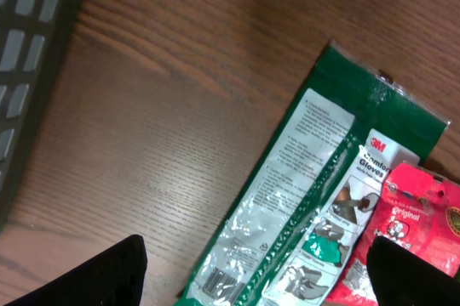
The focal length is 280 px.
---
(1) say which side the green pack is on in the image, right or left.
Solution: right
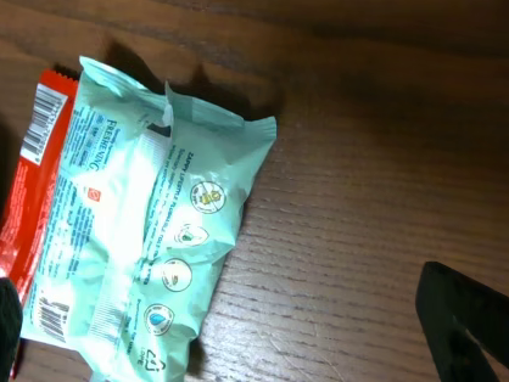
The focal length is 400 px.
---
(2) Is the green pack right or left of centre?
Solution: left
